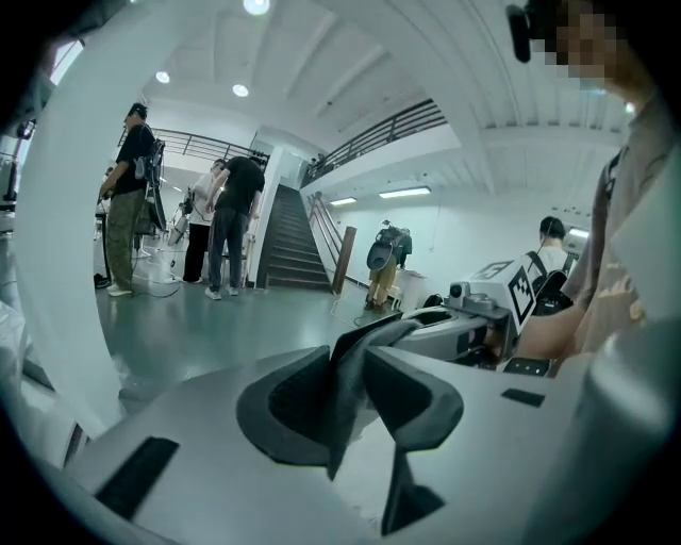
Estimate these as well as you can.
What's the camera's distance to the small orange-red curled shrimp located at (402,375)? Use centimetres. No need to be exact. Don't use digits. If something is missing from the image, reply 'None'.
None

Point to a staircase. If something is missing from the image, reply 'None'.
(288,240)

